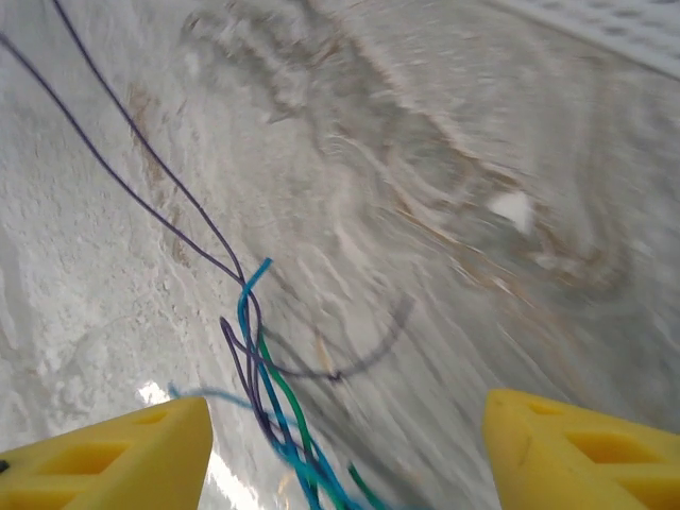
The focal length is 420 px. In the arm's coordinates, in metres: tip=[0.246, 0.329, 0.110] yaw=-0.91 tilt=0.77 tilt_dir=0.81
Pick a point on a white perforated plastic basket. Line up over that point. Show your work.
White perforated plastic basket: at (639, 29)
Where the gripper would land: (375, 402)
Error right in the image ≈ 0.139 m
Error up in the image ≈ 0.173 m
Image right, in the arm's axes = (cos(yaw), sin(yaw)) = (cos(-0.91), sin(-0.91)) = (0.614, -0.790)
Image up, in the arm's axes = (-sin(yaw), cos(yaw)) = (0.790, 0.614)
Move = error right × image right + error up × image up = 0.139 × (0.614, -0.790) + 0.173 × (0.790, 0.614) = (0.222, -0.004) m
Goal = tip + move = (0.246, 0.329) + (0.222, -0.004) = (0.468, 0.325) m
Distance to move = √(0.222² + (-0.004)²) = 0.222 m
Lined up already (within 0.02 m)? 0.222 ≥ 0.02, so no
